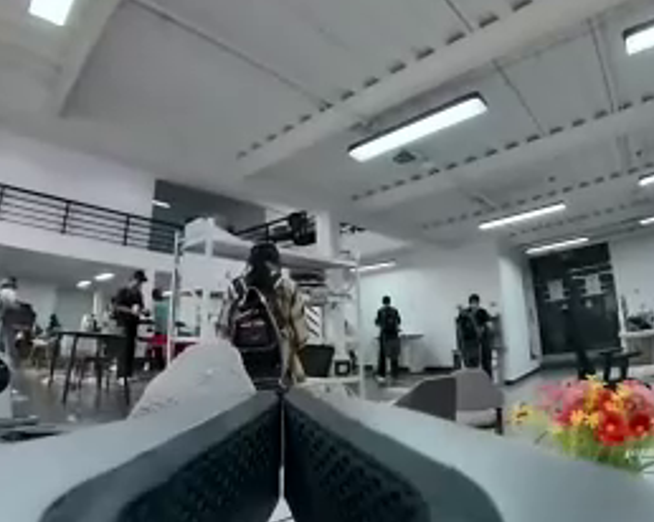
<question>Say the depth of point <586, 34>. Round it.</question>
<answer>230 centimeters</answer>
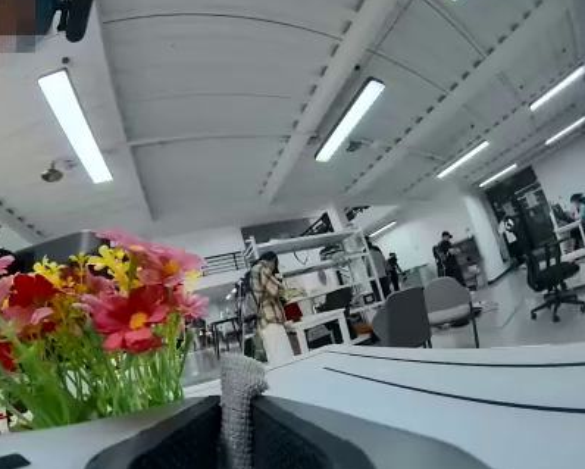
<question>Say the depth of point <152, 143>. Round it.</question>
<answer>215 centimeters</answer>
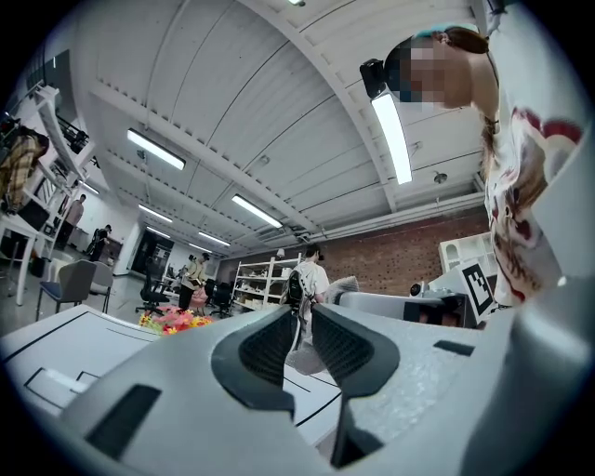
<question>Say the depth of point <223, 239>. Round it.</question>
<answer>539 centimeters</answer>
